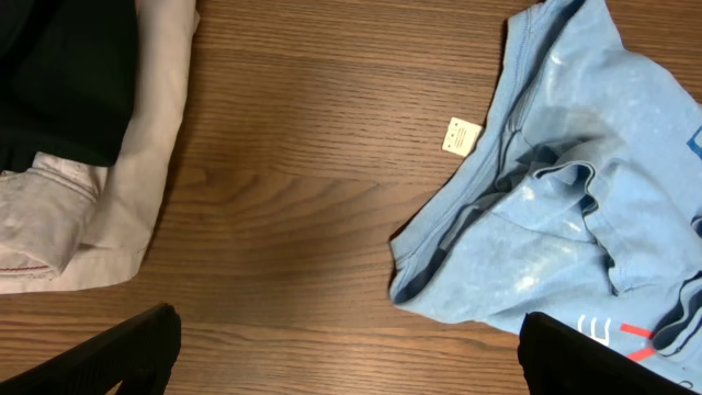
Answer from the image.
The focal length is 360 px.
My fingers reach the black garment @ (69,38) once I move 125 millimetres left, 67 millimetres up and 100 millimetres forward.
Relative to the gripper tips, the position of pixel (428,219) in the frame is higher.
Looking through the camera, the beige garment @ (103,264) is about 235 millimetres away.
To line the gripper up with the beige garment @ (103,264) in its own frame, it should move 165 millimetres left and 71 millimetres down.
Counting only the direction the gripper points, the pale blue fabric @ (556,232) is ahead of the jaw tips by 161 millimetres.
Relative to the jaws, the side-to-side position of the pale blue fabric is 156 millimetres right.
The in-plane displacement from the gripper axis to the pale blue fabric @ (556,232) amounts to 156 millimetres right and 70 millimetres down.
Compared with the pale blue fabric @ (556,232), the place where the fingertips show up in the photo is lower.
